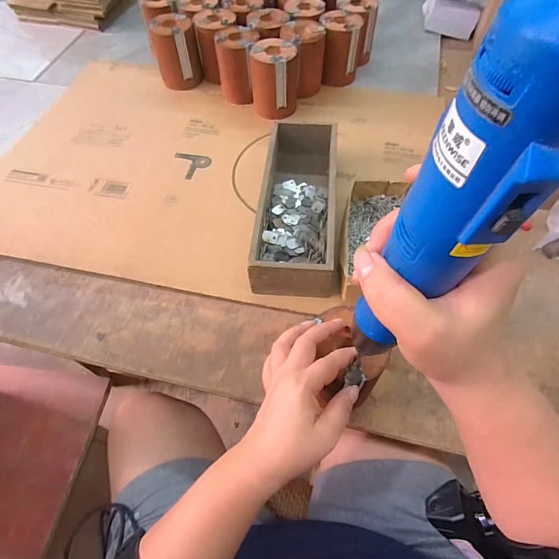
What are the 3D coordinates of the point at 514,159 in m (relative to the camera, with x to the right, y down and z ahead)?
(0.066, -0.034, 0.105)

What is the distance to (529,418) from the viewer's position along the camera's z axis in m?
0.19

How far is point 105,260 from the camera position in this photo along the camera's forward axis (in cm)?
50.9

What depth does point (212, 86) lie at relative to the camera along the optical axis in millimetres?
747

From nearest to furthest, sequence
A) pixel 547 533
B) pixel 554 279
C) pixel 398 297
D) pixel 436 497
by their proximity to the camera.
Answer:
pixel 398 297, pixel 547 533, pixel 436 497, pixel 554 279

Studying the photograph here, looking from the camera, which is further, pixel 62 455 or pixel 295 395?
pixel 62 455

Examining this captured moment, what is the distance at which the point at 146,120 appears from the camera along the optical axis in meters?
0.69

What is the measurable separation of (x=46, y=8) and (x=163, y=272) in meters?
0.77

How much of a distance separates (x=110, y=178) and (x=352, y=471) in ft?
1.84

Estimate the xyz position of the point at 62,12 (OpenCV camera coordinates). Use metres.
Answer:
(-0.483, -0.592, 0.862)

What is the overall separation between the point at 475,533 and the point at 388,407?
0.541ft

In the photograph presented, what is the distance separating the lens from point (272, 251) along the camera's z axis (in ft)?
1.57

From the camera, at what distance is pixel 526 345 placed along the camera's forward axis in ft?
1.46

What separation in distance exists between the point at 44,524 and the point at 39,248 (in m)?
0.41

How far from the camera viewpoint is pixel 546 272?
0.50 m

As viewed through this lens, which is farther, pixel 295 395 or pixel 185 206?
pixel 185 206

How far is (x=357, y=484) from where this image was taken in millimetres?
421

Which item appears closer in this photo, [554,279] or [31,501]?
[554,279]

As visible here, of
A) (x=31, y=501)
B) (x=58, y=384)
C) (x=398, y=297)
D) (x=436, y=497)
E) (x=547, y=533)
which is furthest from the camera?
(x=58, y=384)

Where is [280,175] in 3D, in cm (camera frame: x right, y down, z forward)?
(0.3, -16.4, 59.9)

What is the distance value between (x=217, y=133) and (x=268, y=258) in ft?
1.04

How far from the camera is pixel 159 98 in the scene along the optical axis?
2.372 feet

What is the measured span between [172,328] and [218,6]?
0.62 metres
